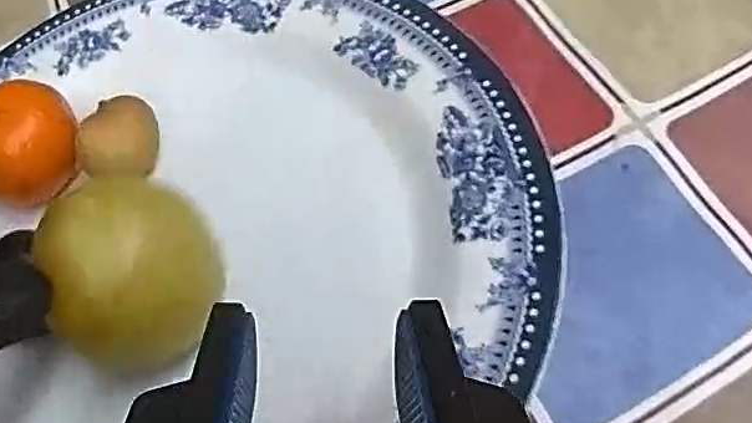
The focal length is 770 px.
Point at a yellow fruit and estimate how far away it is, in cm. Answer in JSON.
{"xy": [122, 134], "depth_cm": 22.1}
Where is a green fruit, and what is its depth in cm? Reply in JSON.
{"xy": [128, 259], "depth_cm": 16.9}
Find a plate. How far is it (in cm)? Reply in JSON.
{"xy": [364, 163], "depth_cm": 22.4}
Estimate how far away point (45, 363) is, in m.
0.201
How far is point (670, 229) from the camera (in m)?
0.197
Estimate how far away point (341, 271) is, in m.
0.204
